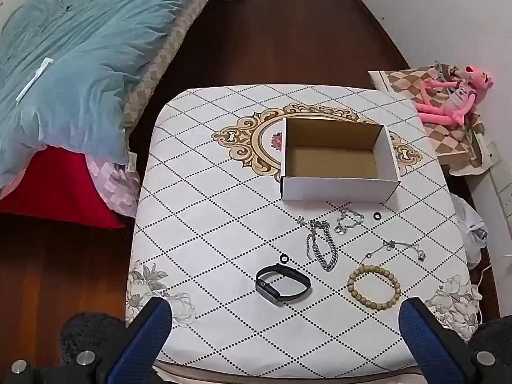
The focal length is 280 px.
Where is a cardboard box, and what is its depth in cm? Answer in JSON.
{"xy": [337, 161], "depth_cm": 48.7}
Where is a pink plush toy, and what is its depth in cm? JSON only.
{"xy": [470, 89], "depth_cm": 72.9}
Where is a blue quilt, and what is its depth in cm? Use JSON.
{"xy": [101, 22], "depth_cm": 56.0}
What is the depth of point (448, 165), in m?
0.801
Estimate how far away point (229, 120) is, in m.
0.528
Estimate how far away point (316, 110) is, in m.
0.547
